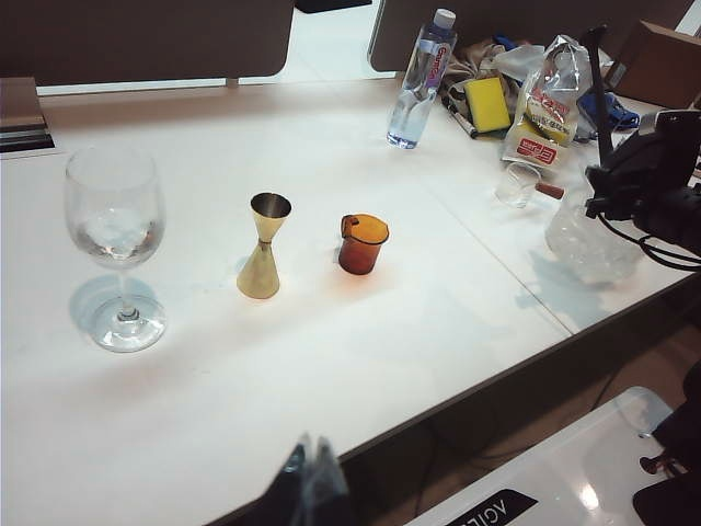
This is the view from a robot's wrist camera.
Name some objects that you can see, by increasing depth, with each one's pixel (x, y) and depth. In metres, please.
1. clear wine glass: [115, 215]; 0.400 m
2. gold metal jigger: [259, 278]; 0.591 m
3. amber glass cup: [363, 235]; 0.657 m
4. clear plastic water bottle: [436, 39]; 0.800 m
5. yellow sponge: [484, 96]; 1.016 m
6. beige cloth: [474, 61]; 1.089 m
7. brown cardboard box: [658, 65]; 1.346 m

